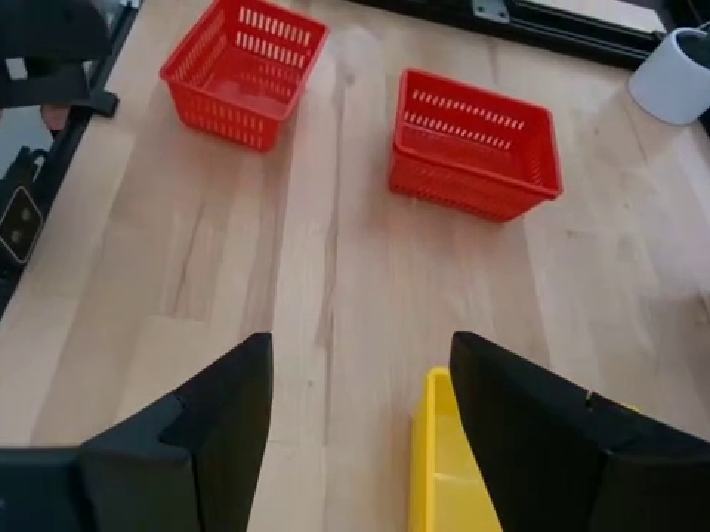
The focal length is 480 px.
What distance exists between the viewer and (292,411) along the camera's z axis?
32.7cm

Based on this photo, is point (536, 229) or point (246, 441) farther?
point (536, 229)

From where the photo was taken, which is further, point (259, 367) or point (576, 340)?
point (576, 340)

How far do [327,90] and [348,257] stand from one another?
207 millimetres

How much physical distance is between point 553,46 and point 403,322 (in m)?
0.49

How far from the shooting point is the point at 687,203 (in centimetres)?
56.6

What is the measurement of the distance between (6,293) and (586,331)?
0.46 meters

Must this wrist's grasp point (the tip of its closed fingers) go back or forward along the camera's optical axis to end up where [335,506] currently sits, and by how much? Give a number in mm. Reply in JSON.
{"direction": "forward", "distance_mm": 195}

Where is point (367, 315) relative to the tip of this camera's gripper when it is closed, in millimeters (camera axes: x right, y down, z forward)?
(8, 20, 272)

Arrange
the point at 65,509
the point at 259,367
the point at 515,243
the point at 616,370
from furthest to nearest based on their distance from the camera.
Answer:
1. the point at 515,243
2. the point at 616,370
3. the point at 259,367
4. the point at 65,509

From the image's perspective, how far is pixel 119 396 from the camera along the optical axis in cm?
30.0

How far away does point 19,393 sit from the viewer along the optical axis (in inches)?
11.21

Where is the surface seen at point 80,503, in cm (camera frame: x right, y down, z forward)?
(-2.1, 1.8, 3.4)

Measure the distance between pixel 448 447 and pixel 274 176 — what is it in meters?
0.26

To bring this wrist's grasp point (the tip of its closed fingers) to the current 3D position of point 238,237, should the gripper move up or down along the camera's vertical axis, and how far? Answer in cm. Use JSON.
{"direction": "up", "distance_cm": 4.3}

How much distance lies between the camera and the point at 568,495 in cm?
6.8

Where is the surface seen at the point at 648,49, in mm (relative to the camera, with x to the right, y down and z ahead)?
(410, -304, 710)

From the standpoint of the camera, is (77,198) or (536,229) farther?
(536,229)

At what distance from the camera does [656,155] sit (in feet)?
1.96

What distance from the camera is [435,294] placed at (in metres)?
0.41

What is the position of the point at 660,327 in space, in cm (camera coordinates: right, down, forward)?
(27.6, 5.6, 45.9)

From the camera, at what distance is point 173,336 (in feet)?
1.08

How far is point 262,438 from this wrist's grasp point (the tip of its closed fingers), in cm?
3.0

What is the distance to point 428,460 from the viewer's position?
0.27 meters

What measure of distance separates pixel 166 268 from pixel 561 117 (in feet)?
1.60

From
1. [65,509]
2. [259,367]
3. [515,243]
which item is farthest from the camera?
[515,243]

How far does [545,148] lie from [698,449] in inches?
17.47
